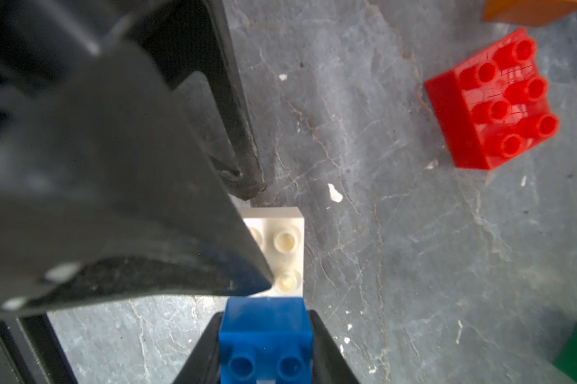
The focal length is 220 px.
### Quick one: depth of the red two-by-three lego brick at column 488, row 97?
1. 145mm 2. 101mm
2.

### Relative to where the hand is now, is the red two-by-three lego brick at column 488, row 97 left or right?
1. left 2. right
2.

### on the wrist cam picture how far up or down is the red two-by-three lego brick at column 488, row 97 from where the fingers aim
1. 81mm up 2. 81mm down
1.

